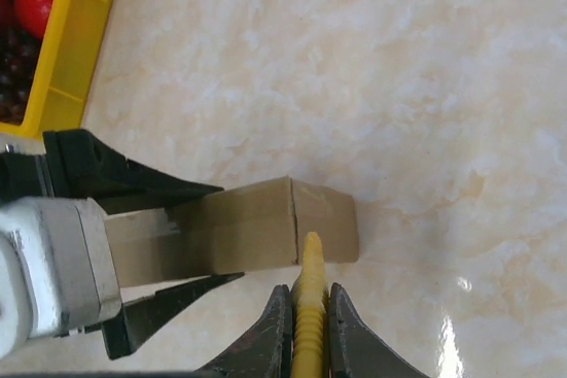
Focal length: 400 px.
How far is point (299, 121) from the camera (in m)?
0.351
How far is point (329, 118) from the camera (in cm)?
33.7
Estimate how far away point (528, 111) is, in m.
0.268
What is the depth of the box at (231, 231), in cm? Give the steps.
Actual size ≈ 5.0 cm
Edge pixels: (227, 191), (236, 270)
Size in the image = √((236 - 227)² + (270 - 191)²) = 80 px
Depth = focal length · actual size / size in the image = 400 · 5.0 / 80 = 25.0 cm
